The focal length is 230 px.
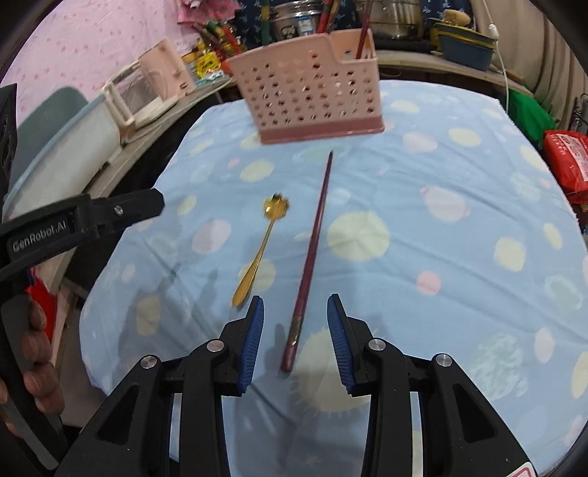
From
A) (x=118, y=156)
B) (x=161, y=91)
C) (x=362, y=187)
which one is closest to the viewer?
(x=362, y=187)

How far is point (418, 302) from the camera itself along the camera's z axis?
143mm

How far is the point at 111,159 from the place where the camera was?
414mm

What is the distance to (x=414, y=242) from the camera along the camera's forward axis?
0.169 meters

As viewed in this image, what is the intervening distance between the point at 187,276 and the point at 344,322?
0.178 metres

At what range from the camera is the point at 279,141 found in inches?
12.21

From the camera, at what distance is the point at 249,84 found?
23.9 centimetres

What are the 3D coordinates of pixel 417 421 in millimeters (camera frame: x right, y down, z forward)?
(78, 112, 98)

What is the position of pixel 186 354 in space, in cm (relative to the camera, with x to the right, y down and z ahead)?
(-9.4, 9.4, 16.5)

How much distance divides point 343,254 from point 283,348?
87 millimetres

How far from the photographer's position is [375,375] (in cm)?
6.5

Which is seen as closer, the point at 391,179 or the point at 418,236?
the point at 418,236

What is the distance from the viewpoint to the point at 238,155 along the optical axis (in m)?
0.321

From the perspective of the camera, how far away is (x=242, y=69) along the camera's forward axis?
219 millimetres

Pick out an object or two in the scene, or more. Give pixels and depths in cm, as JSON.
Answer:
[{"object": "dark red chopstick", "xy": [312, 253], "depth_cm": 18.9}, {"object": "gold spoon", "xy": [263, 250], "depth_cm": 20.6}]

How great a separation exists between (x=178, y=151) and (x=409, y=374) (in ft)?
1.769

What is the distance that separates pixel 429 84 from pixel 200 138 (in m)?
0.535

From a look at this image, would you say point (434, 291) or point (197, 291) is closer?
point (434, 291)
